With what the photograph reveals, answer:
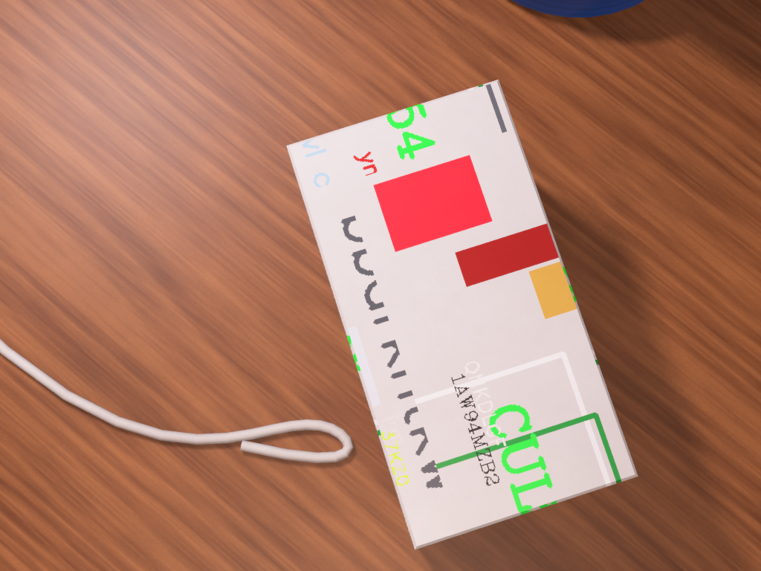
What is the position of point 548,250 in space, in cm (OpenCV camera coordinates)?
(5.0, -1.0, 35.2)

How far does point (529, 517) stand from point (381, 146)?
14.5 centimetres

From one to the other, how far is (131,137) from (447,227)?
14.4 cm

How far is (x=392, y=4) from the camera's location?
44.4cm

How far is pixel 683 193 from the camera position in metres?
0.43

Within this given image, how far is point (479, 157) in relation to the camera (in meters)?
0.36

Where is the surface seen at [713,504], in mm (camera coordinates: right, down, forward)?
(116, 77, 414)

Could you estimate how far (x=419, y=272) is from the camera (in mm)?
351

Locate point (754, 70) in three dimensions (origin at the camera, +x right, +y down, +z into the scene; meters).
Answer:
(0.139, -0.080, 0.439)

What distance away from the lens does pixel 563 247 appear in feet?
1.41

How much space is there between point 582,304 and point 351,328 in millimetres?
112

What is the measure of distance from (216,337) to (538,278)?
0.13 m

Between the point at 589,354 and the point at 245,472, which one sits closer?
the point at 589,354

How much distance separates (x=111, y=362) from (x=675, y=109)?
226mm

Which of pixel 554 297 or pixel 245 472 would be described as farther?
pixel 245 472

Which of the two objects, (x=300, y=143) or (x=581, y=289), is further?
(x=581, y=289)

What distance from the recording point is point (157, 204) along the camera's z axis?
1.419 ft

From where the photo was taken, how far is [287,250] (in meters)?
0.43

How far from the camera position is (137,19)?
44.4cm

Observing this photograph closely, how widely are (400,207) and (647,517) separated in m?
0.15

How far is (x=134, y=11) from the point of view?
44.4cm
